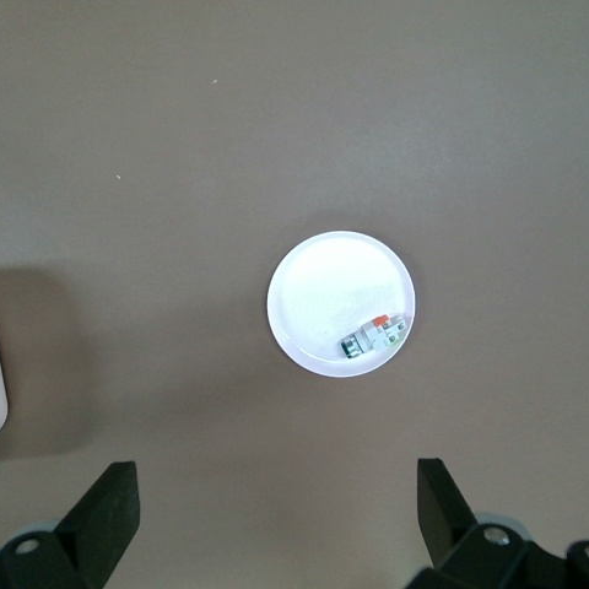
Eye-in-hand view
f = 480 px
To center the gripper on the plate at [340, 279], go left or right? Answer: right
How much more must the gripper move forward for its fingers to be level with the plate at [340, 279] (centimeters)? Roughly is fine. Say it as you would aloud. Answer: forty-four centimetres
